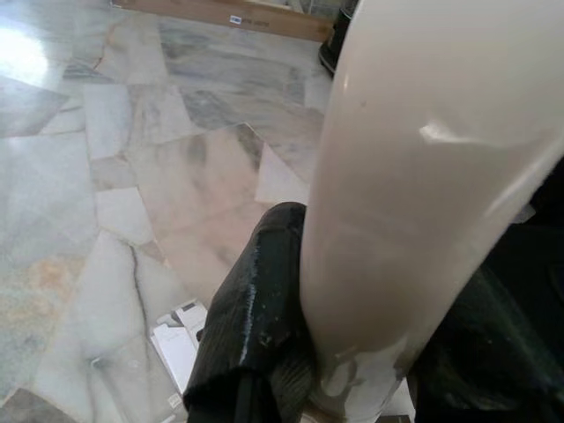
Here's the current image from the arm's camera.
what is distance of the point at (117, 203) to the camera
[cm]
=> 87.5 cm.
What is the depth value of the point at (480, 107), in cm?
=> 6.6 cm.
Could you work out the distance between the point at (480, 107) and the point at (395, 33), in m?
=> 0.021 m.
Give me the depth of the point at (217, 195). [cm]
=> 95.4 cm.
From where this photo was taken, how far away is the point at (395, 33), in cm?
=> 6.9 cm.
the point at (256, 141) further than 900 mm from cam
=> Yes.
